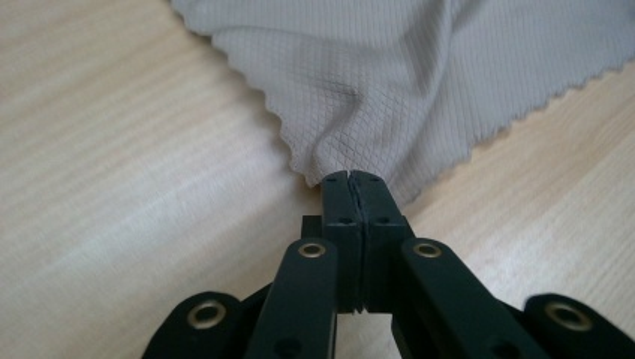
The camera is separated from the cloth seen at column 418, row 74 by 6.1 inches.
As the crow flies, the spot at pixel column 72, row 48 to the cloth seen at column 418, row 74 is 6.4 inches.
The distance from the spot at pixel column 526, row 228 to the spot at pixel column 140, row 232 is 6.2 inches.
